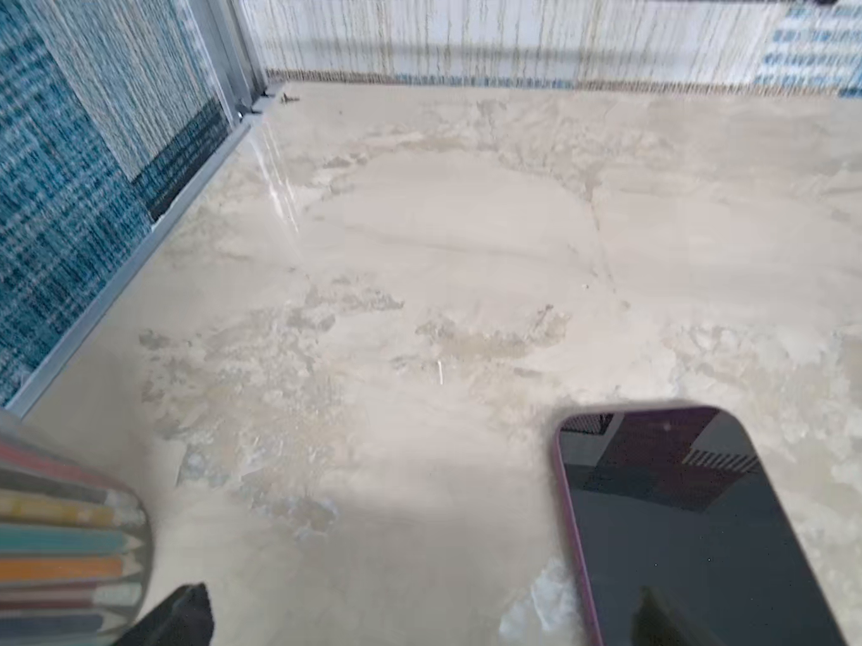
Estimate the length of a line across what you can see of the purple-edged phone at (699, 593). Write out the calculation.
Physical size ≈ 7.8 cm
Edge pixels: (587, 618), (811, 570)
Size in pixels = √((811 − 587)² + (618 − 570)²) = 229 px
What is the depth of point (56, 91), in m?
0.26
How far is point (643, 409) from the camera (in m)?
0.18
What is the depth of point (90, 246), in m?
0.29
